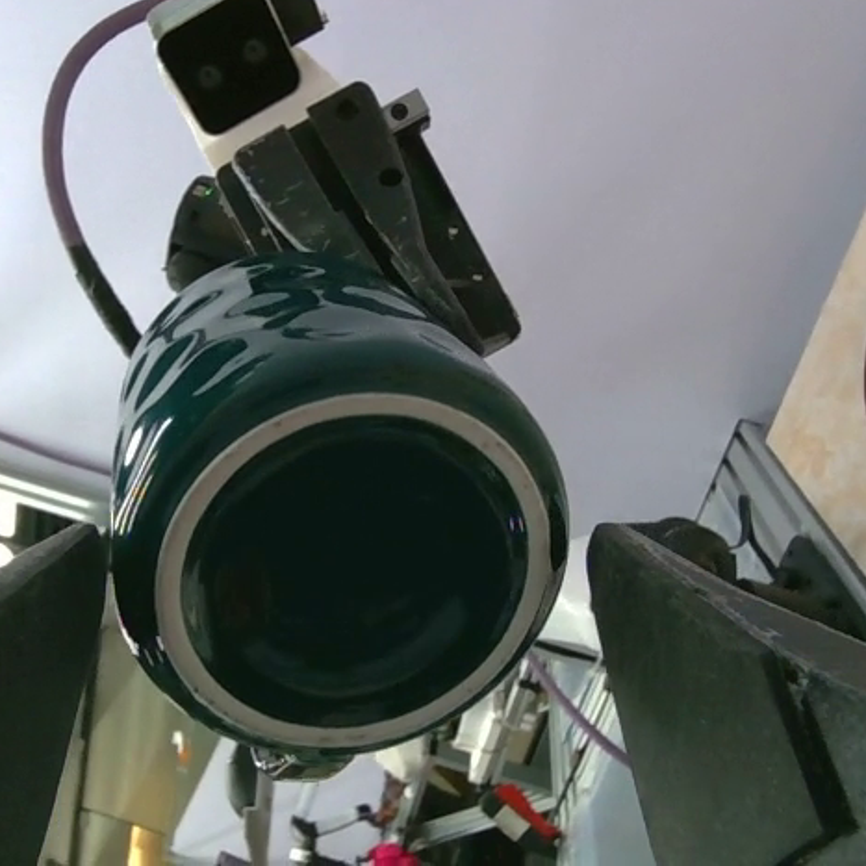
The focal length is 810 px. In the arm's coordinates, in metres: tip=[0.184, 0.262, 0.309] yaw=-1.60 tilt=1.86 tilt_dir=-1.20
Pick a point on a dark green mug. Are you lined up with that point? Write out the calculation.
Dark green mug: pixel (338, 509)
Going straight down, the gripper lands at: (464, 575)
Error right in the picture ≈ 0.001 m
Error up in the picture ≈ -0.015 m (measured parallel to the ground, though from here the point appears above the landing spot)
Picture right, in the arm's axes = (cos(yaw), sin(yaw)) = (cos(-1.60), sin(-1.60)) = (-0.029, -1.000)
Picture up, in the arm's axes = (-sin(yaw), cos(yaw)) = (1.000, -0.029)
Move = error right × picture right + error up × picture up = 0.001 × (-0.029, -1.000) + (-0.015) × (1.000, -0.029) = (-0.015, -0.001) m
Goal = tip + move = (0.184, 0.262) + (-0.015, -0.001) = (0.169, 0.261) m
Distance to move = √((-0.015)² + (-0.001)²) = 0.015 m
Lined up (within 0.02 m)? 0.015 < 0.02, so yes
